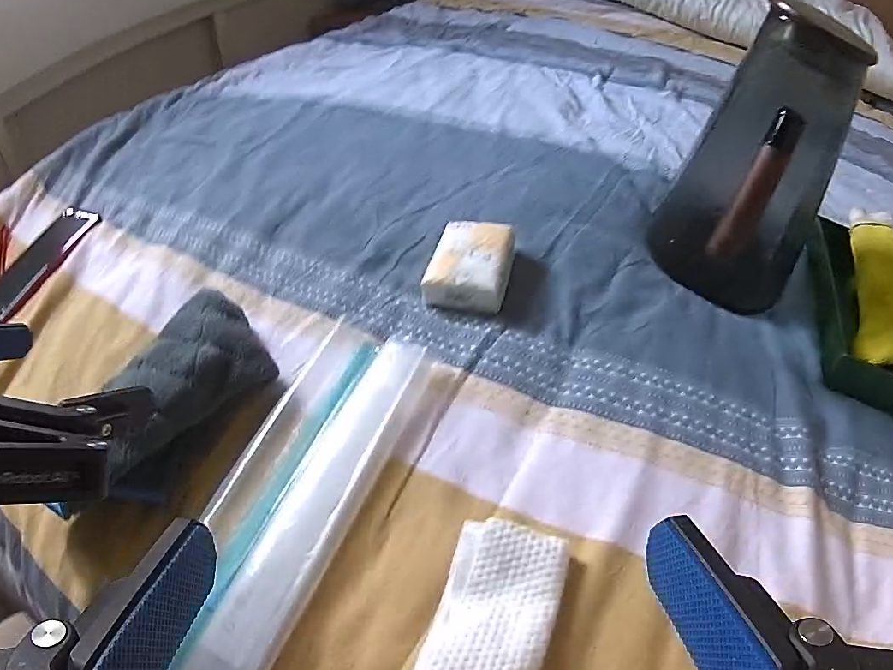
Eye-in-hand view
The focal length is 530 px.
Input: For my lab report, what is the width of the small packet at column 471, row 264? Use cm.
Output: Approximately 6.0 centimeters.
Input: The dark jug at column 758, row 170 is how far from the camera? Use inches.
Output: Its depth is about 11.4 inches.
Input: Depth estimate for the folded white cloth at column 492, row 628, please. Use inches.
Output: Its depth is about 9.2 inches.
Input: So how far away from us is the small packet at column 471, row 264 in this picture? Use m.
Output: Somewhere near 0.387 meters.
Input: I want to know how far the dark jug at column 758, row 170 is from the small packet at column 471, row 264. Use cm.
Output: About 22.0 centimeters apart.
